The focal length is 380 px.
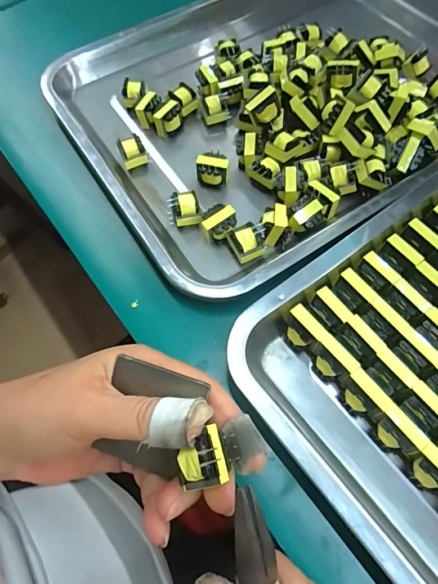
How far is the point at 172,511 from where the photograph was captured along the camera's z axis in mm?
158

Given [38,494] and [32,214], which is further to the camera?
[32,214]

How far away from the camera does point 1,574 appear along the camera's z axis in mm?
208

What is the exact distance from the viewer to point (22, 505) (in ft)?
0.916

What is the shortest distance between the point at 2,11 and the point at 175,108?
27.6 centimetres

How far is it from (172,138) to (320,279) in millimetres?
189

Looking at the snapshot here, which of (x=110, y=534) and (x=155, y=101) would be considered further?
(x=155, y=101)

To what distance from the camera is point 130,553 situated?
0.915ft

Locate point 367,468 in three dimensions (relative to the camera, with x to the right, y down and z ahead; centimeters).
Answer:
(8.0, 9.5, 20.5)

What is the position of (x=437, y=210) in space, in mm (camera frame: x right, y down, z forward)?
(145, -54, 254)

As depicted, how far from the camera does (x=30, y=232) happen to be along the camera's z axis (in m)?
1.163

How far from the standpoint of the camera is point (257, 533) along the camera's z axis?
0.461ft

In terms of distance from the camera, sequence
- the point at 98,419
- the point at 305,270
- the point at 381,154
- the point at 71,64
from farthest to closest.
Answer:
the point at 71,64 → the point at 381,154 → the point at 305,270 → the point at 98,419

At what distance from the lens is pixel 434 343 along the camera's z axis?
21.6 cm

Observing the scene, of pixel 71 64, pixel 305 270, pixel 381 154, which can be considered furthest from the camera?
pixel 71 64

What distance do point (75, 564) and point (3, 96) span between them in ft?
1.400

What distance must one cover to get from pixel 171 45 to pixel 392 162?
246 mm

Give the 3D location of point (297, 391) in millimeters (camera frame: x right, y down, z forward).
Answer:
(46, 59, 225)

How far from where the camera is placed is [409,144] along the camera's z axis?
27.8 cm

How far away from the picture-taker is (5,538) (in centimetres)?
22.9

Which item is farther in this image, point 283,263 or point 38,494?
point 38,494

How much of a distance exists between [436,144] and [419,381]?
0.614 ft

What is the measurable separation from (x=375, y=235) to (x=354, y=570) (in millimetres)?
189
